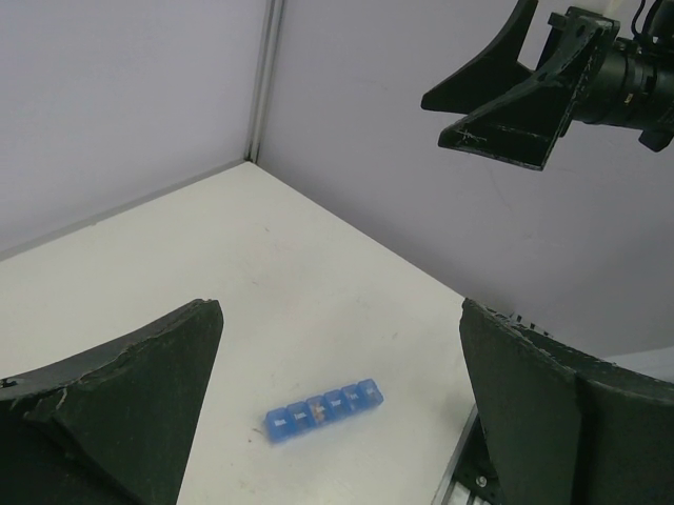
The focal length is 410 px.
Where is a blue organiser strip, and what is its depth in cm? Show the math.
Location: (289, 421)
Opposite edges: (267, 429), (378, 389)
Size in the image = √((378 - 267)² + (429 - 389)²) = 118 px
Actual size ≈ 17.0 cm
Depth = focal length × actual size / size in the image = 410 × 17.0 / 118 = 59.1 cm
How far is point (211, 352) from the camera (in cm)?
14.0
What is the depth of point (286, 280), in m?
0.75
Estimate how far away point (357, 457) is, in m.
0.55
